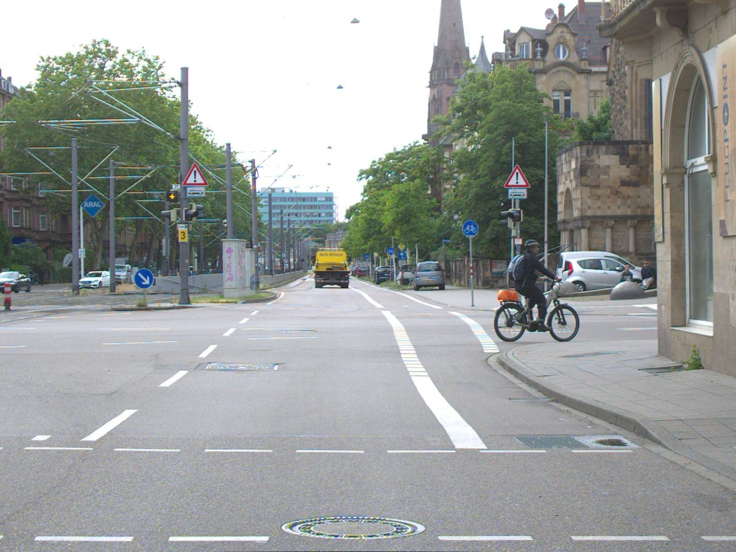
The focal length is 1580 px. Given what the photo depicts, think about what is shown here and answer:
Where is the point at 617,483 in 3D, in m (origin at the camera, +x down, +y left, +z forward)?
(1.39, -1.68, 10.64)

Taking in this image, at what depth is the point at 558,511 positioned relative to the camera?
9.31m

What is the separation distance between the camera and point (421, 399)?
702 inches

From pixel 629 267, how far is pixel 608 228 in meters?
8.58

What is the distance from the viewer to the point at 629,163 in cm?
7206

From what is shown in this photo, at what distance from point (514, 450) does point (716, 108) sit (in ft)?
31.3

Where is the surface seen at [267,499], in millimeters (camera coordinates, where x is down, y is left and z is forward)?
(1379, 623, 9780)

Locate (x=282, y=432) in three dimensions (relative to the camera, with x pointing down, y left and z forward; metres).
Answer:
(1.35, 0.75, 13.72)

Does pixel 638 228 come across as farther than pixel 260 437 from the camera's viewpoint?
Yes

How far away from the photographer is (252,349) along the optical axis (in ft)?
86.8

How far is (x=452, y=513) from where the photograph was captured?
9.25m

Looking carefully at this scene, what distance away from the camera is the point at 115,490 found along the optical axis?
1010cm

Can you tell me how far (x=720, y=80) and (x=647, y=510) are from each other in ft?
34.3

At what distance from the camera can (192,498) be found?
32.1 feet

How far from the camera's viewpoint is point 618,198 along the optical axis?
72.0m

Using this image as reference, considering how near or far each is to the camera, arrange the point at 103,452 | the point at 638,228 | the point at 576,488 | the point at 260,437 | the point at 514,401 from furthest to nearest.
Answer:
the point at 638,228 > the point at 514,401 > the point at 260,437 > the point at 103,452 > the point at 576,488

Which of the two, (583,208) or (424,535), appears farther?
(583,208)

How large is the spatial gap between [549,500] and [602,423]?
212 inches

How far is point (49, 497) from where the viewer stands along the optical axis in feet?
32.0

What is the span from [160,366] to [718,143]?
8.17 m

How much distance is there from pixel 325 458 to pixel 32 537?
3886 millimetres

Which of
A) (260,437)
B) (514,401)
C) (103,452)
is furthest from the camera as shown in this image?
(514,401)

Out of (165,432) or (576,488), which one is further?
(165,432)
